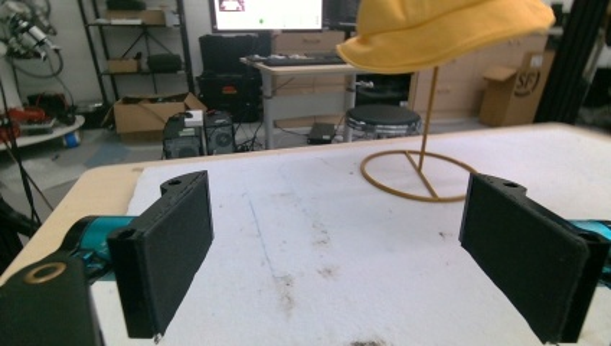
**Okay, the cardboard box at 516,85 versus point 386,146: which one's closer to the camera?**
point 386,146

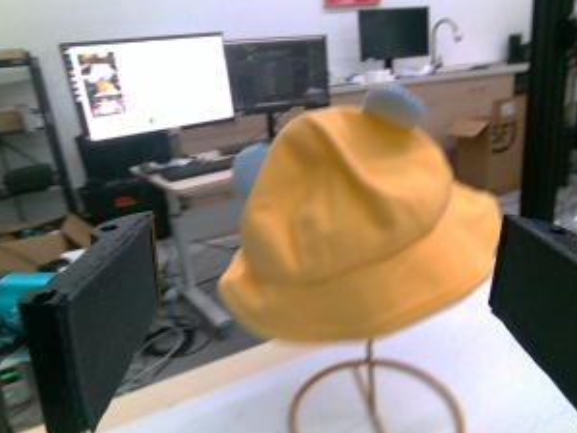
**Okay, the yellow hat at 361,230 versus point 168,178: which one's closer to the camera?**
yellow hat at 361,230

